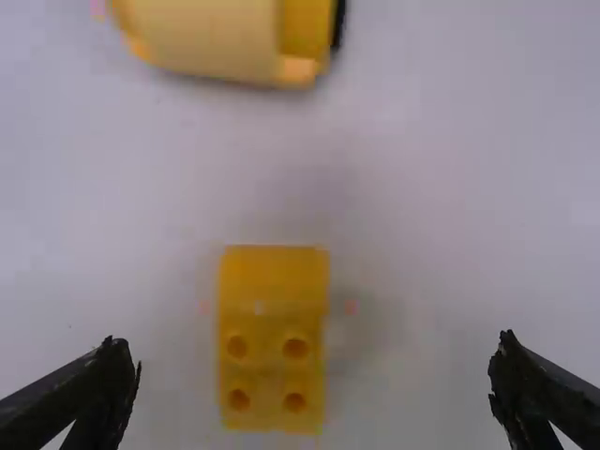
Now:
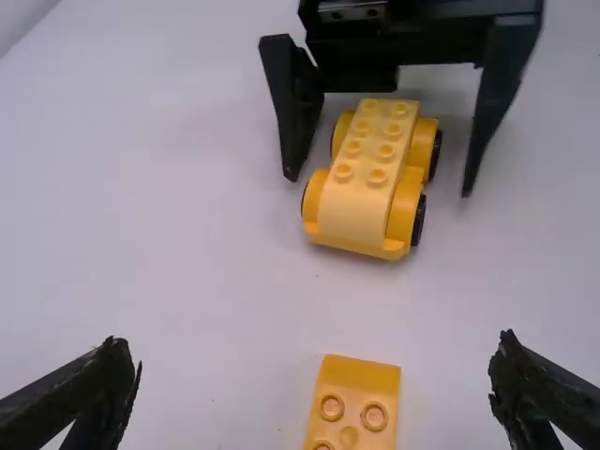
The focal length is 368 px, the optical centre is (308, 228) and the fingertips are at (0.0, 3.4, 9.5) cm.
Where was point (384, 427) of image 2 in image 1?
[307, 350]
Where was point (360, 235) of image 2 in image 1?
[236, 58]
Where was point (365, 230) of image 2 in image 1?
[241, 46]
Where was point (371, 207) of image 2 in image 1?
[242, 4]
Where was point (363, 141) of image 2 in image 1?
out of view
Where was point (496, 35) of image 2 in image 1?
out of view
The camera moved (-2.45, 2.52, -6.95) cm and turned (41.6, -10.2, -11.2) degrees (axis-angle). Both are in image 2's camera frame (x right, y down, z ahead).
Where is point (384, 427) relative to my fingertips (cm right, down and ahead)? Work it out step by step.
Same point in image 1: (307, 350)
Lens distortion: small
With the camera's turn undone = (307, 350) rotated by (-41.6, 10.2, 11.2) degrees = (316, 872)
Disparity in y = 872 - 427 = 445 px
Pixels from centre = 872 - 228 = 644 px
Depth = (focal length · move down - pixels from centre · move ahead) / disparity = (368 · 2.52 - 644 · (-6.95)) / 445 = (927.36 - (-4475.8)) / 445 = 5403.16 / 445 = 12.1 cm
Right of the camera = (x - centre x) · depth / focal length = (384 - 308) · 12.1 / 368 = 2.5 cm
Down from the camera = (y - centre y) · depth / focal length = (427 - 228) · 12.1 / 368 = 6.5 cm
From the fingertips = (right, down, depth) - fingertips = (2.5, 6.5, 12.1) - (0.0, 3.4, 9.5) = (2.5, 3.1, 2.6) cm
If I closed now, would that point be between the fingertips? no
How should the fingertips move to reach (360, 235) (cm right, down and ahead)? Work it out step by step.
Same point in image 1: (236, 58)
Lens distortion: small
With the camera's turn undone = (236, 58) rotated by (-41.6, 10.2, 11.2) degrees = (313, 335)
Disparity in y = 335 - 235 = 100 px
Pixels from centre = 335 - 228 = 107 px
Depth = (focal length · move down - pixels from centre · move ahead) / disparity = (368 · 2.52 - 107 · (-6.95)) / 100 = (927.36 - (-743.65)) / 100 = 1671.01 / 100 = 16.7 cm
Right of the camera = (x - centre x) · depth / focal length = (360 - 308) · 16.7 / 368 = 2.4 cm
Down from the camera = (y - centre y) · depth / focal length = (235 - 228) · 16.7 / 368 = 0.3 cm
From the fingertips = (right, down, depth) - fingertips = (2.4, 0.3, 16.7) - (0.0, 3.4, 9.5) = (2.4, -3.1, 7.2) cm
If I closed now, would that point be between the fingertips? no
